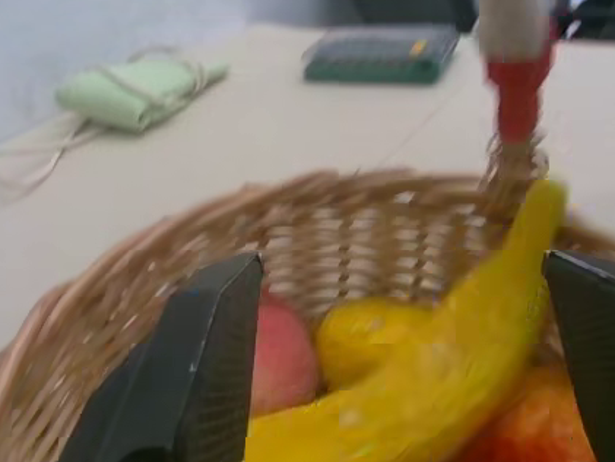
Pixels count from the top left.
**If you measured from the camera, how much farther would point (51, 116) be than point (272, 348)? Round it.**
42 centimetres.

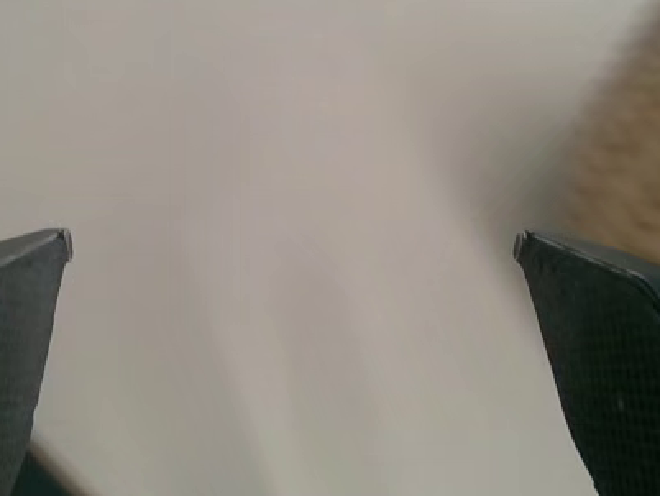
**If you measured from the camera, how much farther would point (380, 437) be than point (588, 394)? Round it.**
10 centimetres.

